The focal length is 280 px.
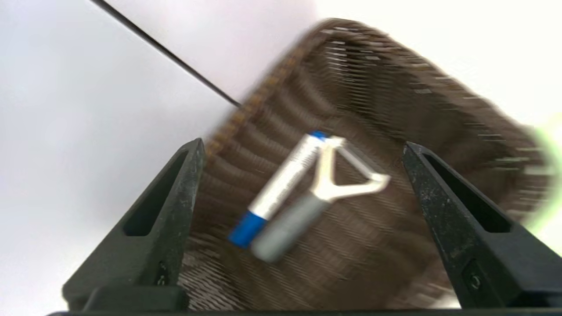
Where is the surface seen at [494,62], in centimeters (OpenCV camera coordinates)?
(20.7, -9.5, 27.2)

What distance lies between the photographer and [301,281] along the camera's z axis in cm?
28.4

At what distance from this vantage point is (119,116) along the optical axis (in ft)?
0.670

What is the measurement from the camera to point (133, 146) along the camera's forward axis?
0.226 m

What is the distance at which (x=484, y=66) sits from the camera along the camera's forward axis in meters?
0.275

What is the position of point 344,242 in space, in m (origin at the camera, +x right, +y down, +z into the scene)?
(0.063, 0.081, 0.278)

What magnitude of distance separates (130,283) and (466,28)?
360 mm

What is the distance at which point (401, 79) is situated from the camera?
20.5 centimetres

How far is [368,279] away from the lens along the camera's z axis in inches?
9.20

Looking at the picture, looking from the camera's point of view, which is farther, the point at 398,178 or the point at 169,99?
the point at 398,178

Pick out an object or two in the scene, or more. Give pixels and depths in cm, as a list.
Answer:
- marker pen [281, 179]: 30.1 cm
- white peeler [333, 188]: 28.4 cm

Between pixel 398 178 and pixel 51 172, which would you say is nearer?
pixel 51 172

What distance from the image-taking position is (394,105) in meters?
0.233

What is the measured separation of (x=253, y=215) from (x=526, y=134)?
0.229 m

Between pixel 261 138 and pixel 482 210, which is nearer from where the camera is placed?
pixel 482 210

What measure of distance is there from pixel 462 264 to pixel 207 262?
0.940ft

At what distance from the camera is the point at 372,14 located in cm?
32.0

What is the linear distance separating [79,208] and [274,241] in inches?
6.81
